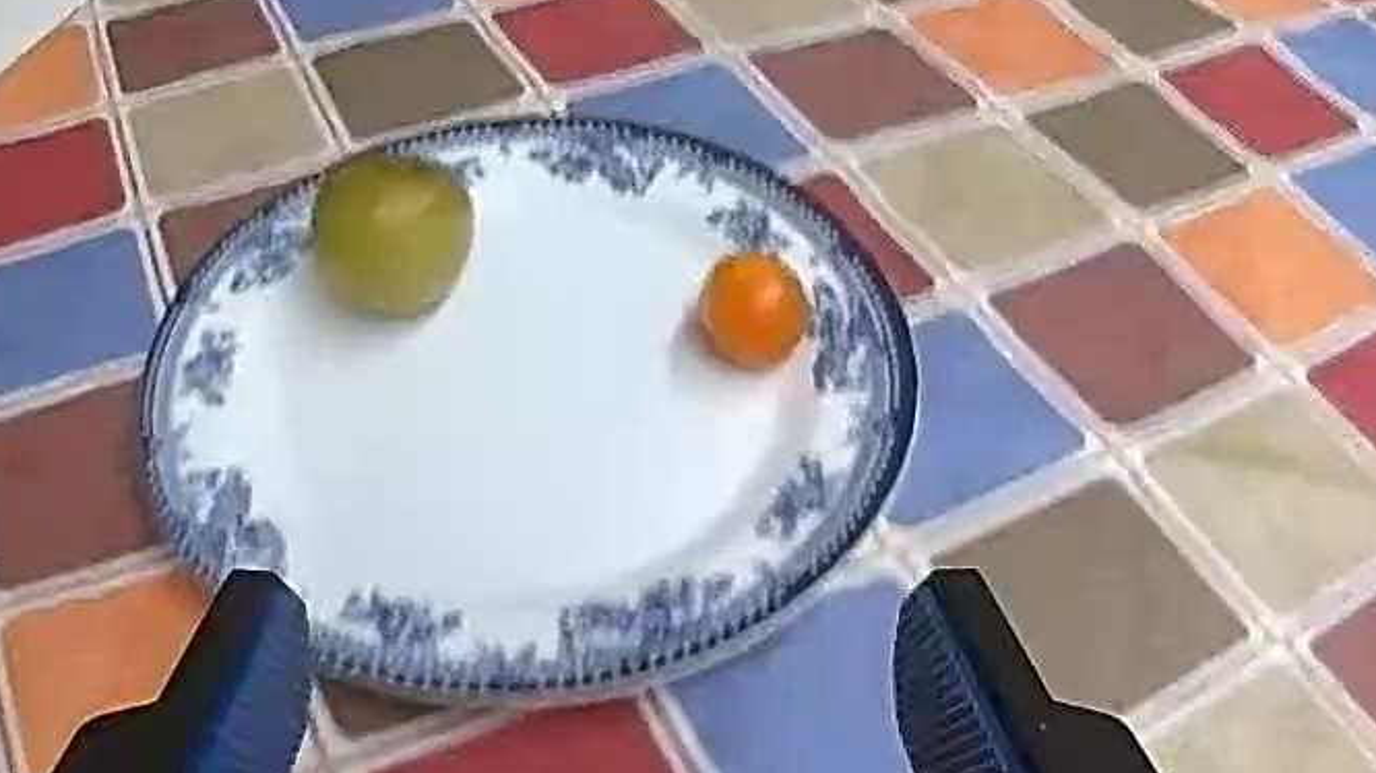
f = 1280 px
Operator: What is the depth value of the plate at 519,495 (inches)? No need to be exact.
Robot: 13
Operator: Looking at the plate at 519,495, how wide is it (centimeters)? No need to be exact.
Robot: 21
